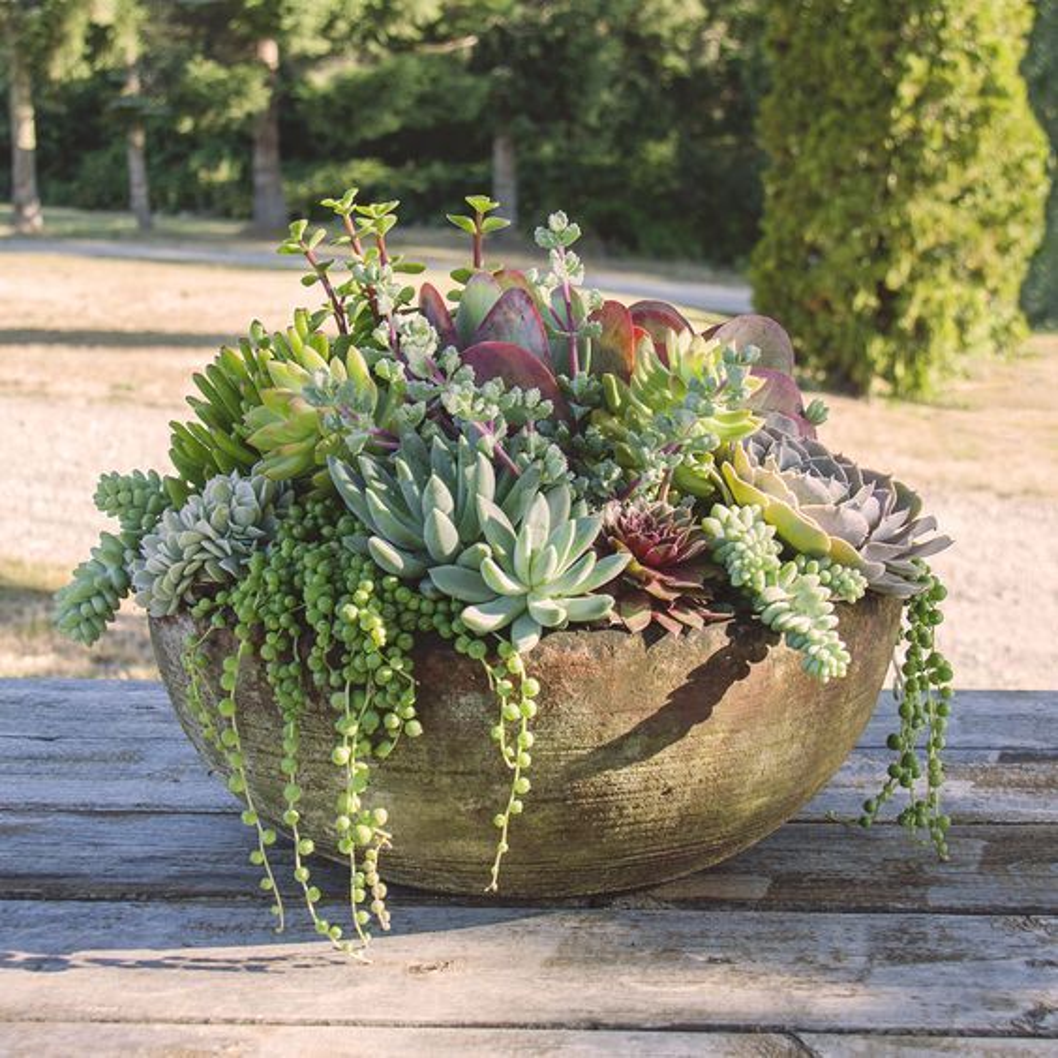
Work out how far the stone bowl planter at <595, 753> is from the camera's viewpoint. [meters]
approx. 1.224 meters
